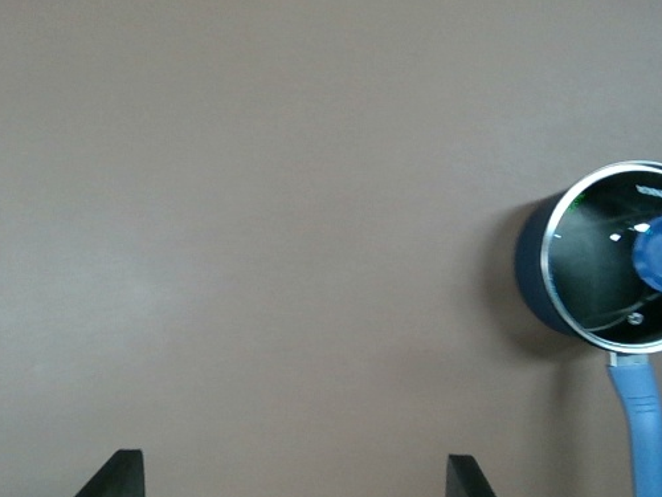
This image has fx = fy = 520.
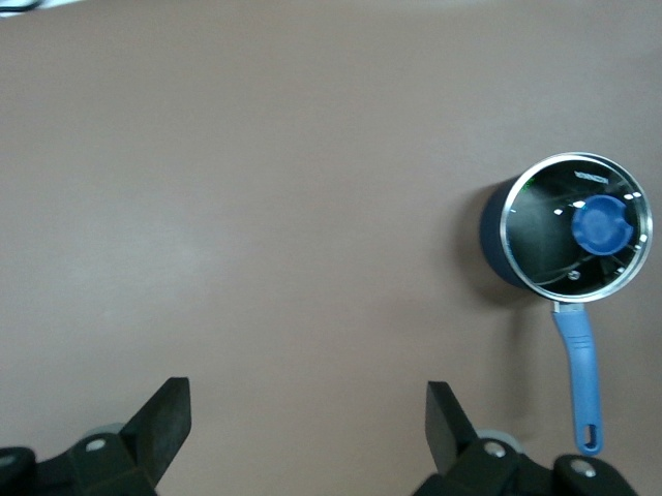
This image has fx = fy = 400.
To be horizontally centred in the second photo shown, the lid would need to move left.
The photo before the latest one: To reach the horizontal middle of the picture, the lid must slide left.
